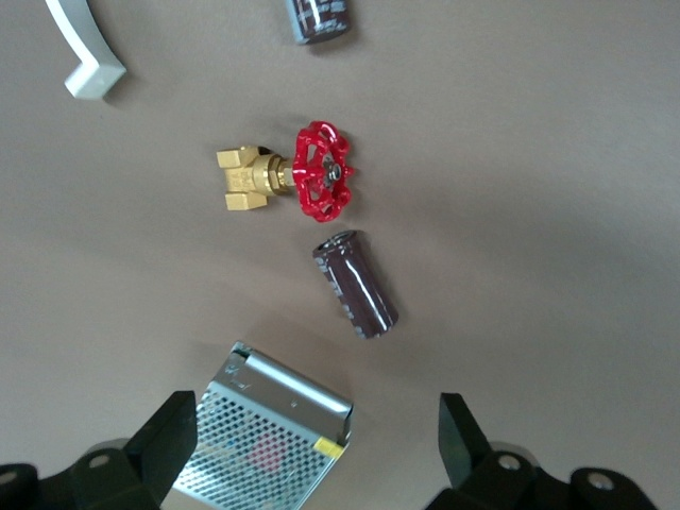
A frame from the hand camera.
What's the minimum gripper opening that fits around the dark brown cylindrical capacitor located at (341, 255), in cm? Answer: 2.5 centimeters
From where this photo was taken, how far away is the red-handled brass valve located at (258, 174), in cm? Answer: 22.5 centimeters
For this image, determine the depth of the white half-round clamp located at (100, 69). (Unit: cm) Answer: 21.9 centimeters
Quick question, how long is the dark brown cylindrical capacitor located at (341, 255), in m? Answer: 0.065 meters
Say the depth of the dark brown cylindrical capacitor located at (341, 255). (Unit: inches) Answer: 9.5 inches
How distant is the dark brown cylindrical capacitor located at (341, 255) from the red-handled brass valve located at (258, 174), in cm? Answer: 6.5 centimeters
